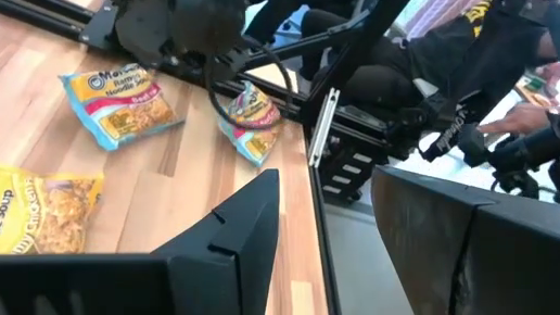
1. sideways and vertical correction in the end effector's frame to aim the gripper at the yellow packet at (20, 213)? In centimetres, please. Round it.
27 to the left and 14 down
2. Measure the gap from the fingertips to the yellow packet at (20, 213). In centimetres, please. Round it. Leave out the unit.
35
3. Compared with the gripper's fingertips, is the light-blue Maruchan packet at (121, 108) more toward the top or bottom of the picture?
Top.
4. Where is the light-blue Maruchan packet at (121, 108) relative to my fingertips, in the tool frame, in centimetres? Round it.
24 to the left, 8 down and 35 forward
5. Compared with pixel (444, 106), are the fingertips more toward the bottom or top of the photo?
Bottom.
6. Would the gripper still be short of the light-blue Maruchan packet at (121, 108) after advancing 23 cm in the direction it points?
Yes.
